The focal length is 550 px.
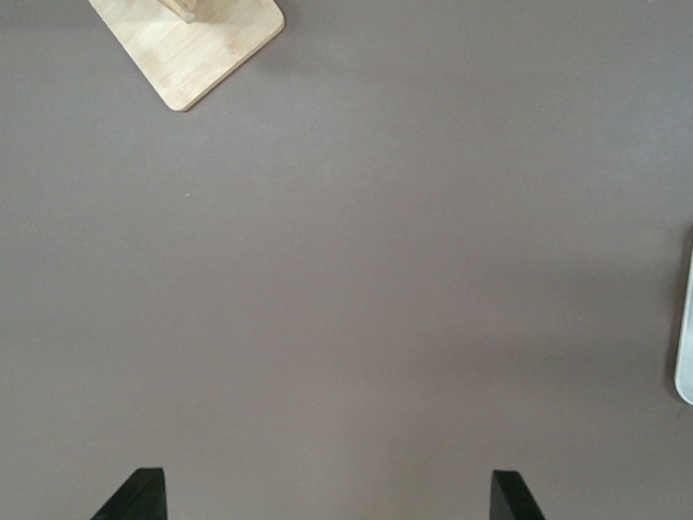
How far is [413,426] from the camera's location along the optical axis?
0.653 m

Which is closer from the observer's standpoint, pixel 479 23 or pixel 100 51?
pixel 479 23

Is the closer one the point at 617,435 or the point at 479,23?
the point at 479,23

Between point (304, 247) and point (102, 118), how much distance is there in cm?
27.4

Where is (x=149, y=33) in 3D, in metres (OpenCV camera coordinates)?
(-0.215, -0.247, 0.620)

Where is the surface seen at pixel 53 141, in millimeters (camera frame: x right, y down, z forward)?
(-340, -137, 654)

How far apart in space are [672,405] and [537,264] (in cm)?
23.2

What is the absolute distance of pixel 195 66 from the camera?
61.9 centimetres

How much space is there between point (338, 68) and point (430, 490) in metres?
0.508

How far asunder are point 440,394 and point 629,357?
22.1 centimetres

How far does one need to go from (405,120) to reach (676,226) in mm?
319

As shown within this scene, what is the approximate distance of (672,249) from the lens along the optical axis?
23.43 inches

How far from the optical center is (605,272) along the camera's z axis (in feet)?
1.989

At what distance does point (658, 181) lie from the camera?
58.8cm

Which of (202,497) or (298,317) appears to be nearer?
(298,317)

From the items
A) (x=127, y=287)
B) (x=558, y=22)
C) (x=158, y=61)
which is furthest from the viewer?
(x=127, y=287)

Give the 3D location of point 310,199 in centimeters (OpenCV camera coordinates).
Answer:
(-4.1, -6.7, 63.1)

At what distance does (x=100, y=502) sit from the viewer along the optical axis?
712 mm

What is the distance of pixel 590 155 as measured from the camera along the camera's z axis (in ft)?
1.944

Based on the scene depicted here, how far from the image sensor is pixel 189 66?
2.034 feet

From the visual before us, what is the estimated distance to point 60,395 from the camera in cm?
69.7

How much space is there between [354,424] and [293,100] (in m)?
0.384

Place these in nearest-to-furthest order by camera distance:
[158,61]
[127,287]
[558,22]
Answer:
[558,22]
[158,61]
[127,287]
